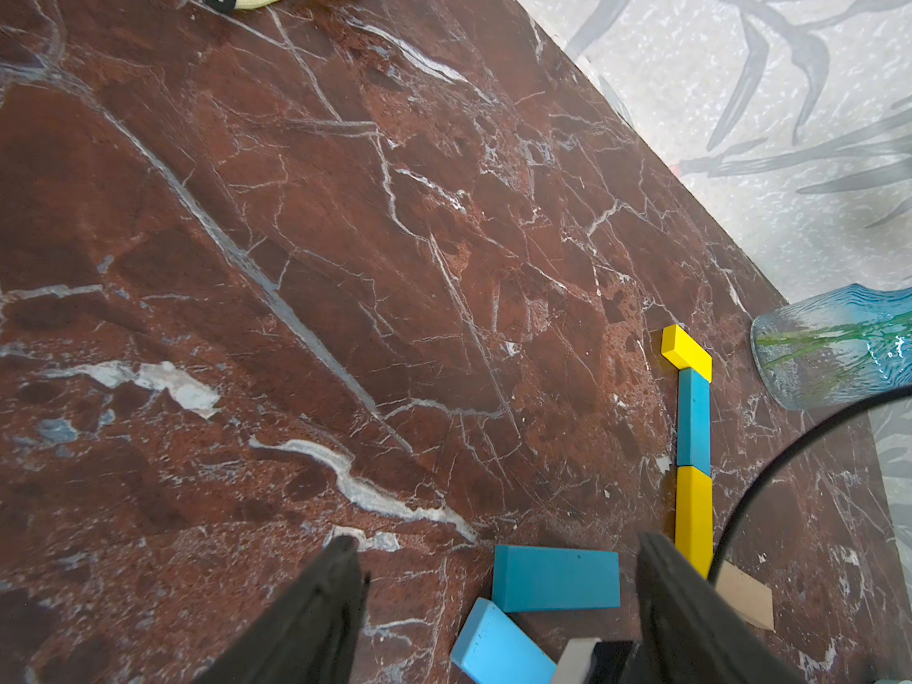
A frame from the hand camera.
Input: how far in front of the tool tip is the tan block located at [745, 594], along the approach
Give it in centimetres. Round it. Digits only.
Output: 14
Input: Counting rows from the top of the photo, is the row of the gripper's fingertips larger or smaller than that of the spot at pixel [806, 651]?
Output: smaller
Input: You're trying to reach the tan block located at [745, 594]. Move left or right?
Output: right
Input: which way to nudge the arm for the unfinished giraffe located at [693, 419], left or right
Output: right
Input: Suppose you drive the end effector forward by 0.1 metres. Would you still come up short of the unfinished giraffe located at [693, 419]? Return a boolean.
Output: true
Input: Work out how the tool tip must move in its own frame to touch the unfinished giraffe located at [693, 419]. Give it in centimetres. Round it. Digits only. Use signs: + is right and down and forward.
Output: 18, 14, 22
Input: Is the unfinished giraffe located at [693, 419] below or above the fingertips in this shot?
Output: above
